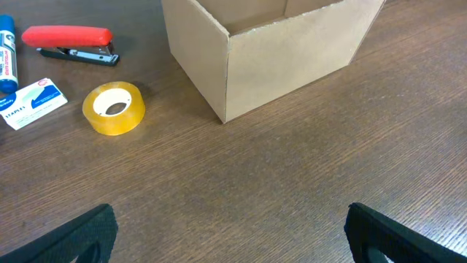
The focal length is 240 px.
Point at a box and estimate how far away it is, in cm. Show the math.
Location: (39, 98)
Endpoints: (24, 87), (39, 117)
Size in pixels = √((39 − 24)² + (117 − 87)²) = 34 px
Real size ≈ 3.4 cm
Distance from the camera = focal length × real size ÷ size in pixels = 240 × 3.4 ÷ 34 = 24.0 cm
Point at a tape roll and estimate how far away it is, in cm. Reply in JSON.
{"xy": [117, 93], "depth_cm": 24.4}
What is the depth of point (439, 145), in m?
0.249
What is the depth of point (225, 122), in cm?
24.5
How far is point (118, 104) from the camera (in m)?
0.251
